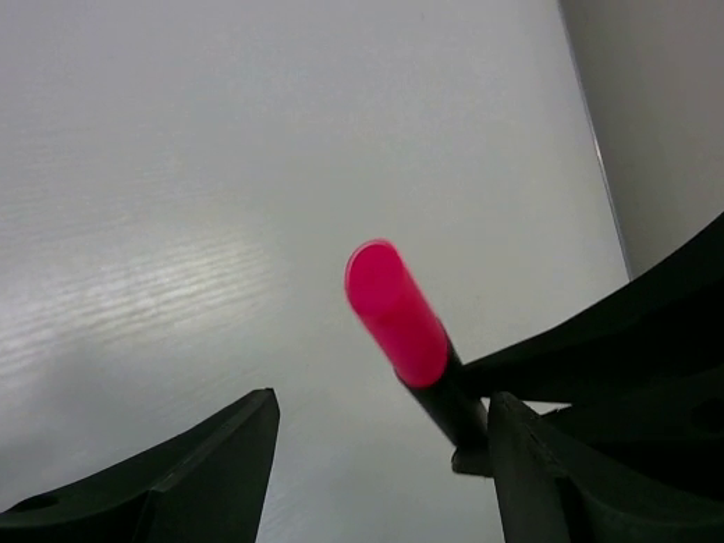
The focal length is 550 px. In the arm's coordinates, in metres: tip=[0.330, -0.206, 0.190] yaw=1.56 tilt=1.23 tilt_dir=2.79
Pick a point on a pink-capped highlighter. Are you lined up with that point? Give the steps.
Pink-capped highlighter: at (386, 298)
Spot straight below the gripper: (148, 431)
Offset right in the image ≈ -0.012 m, after correcting for the viewing angle (in raw pixels, the point is right of the landing spot)
Offset up in the image ≈ 0.023 m
Image right, in the arm's axes = (cos(yaw), sin(yaw)) = (cos(1.56), sin(1.56)) = (0.011, 1.000)
Image up, in the arm's axes = (-sin(yaw), cos(yaw)) = (-1.000, 0.011)
Move = offset right × image right + offset up × image up = -0.012 × (0.011, 1.000) + 0.023 × (-1.000, 0.011) = (-0.023, -0.012) m
Goal = tip + move = (0.330, -0.206) + (-0.023, -0.012) = (0.307, -0.218) m
Distance to move = √((-0.023)² + (-0.012)²) = 0.026 m
Lined up (within 0.02 m)? 0.026 ≥ 0.02, so no
